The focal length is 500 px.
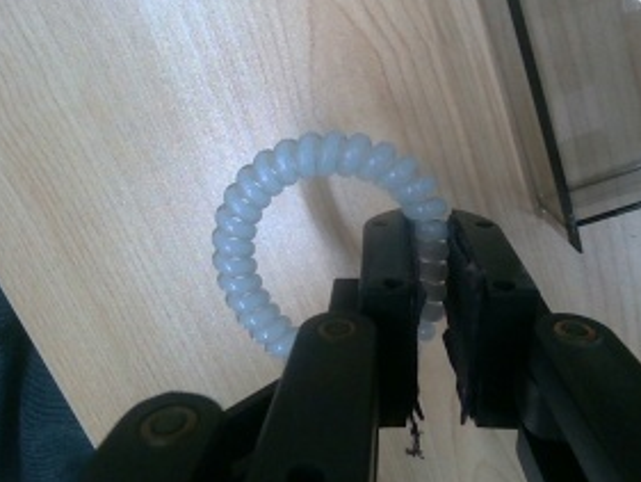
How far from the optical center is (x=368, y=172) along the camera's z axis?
9.3cm

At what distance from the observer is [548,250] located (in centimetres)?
14.4

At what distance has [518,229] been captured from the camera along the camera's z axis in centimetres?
14.3

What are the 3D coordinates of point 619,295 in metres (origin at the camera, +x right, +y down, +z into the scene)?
(0.093, 0.017, 0.145)

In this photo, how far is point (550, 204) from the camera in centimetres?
14.0

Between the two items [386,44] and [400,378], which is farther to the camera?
[386,44]

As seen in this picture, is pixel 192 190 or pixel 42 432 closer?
pixel 192 190

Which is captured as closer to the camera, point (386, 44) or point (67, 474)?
point (386, 44)

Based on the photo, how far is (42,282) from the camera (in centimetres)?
16.7

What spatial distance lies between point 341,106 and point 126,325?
9.8cm

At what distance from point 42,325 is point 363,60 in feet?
0.43

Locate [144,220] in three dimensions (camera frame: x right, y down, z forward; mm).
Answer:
(-52, -6, 157)

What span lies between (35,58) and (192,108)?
45 millimetres

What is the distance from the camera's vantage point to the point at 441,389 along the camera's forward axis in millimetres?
162

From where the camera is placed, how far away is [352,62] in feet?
0.45

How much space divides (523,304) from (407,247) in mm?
24

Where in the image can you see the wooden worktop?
[124,103]

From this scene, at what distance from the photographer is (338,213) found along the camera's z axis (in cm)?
14.9
